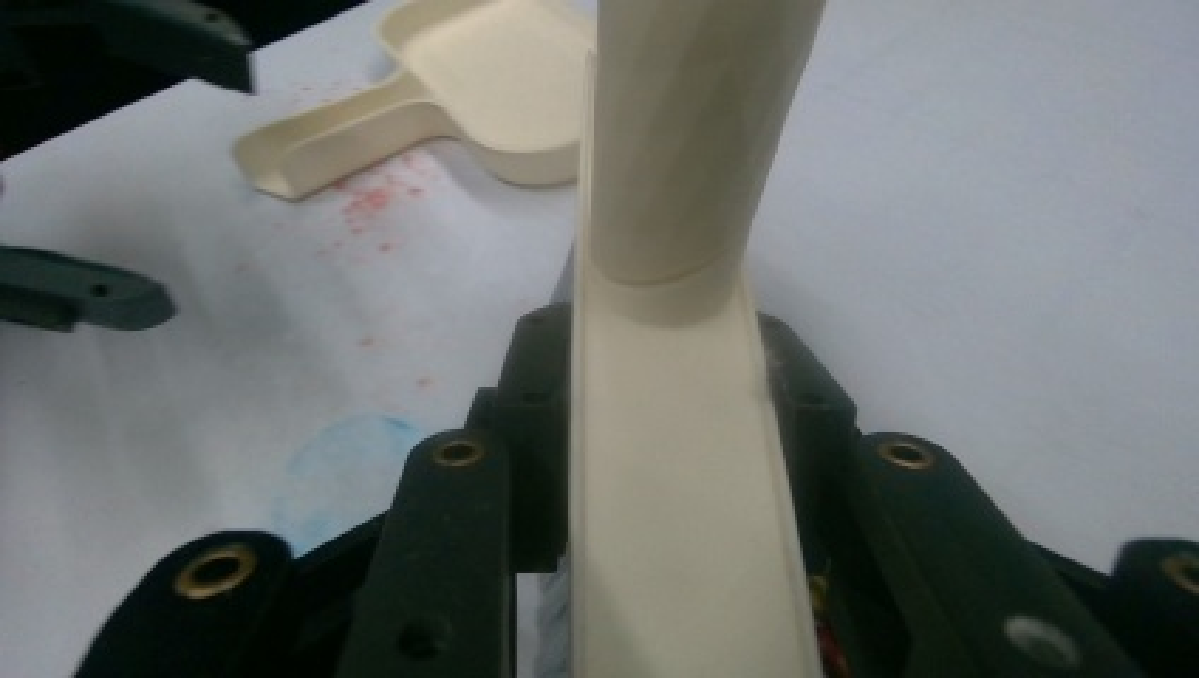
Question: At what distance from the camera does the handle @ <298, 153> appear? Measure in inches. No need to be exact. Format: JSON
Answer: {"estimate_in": 10}

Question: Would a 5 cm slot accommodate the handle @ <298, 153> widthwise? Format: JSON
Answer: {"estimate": true}

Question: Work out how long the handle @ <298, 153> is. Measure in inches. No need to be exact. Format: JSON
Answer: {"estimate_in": 3}

